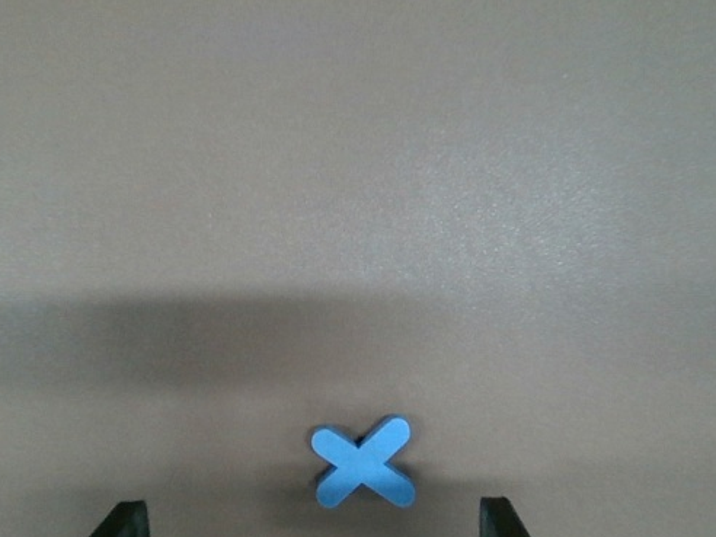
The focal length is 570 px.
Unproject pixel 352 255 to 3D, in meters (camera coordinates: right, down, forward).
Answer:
(-0.002, -0.004, 0.183)

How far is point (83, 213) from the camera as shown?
18.3 cm

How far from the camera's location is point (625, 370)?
0.183 meters

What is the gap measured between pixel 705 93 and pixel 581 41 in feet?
0.143

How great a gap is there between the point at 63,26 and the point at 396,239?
12.7cm

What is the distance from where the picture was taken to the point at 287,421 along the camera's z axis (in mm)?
182

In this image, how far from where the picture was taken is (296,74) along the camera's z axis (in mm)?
184

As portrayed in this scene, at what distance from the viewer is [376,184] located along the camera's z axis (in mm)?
184

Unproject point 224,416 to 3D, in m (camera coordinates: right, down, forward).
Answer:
(-0.044, 0.049, 0.182)

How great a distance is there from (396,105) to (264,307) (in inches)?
3.07

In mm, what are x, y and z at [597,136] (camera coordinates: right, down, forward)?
(77, -43, 185)

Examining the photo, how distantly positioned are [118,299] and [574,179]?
0.153 m

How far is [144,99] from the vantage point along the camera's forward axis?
7.23 inches

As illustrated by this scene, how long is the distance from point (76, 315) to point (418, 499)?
0.128 meters

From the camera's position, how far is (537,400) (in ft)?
0.599

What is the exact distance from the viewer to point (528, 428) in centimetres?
18.2

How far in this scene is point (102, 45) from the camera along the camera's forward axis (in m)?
0.184

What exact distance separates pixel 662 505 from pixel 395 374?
100mm
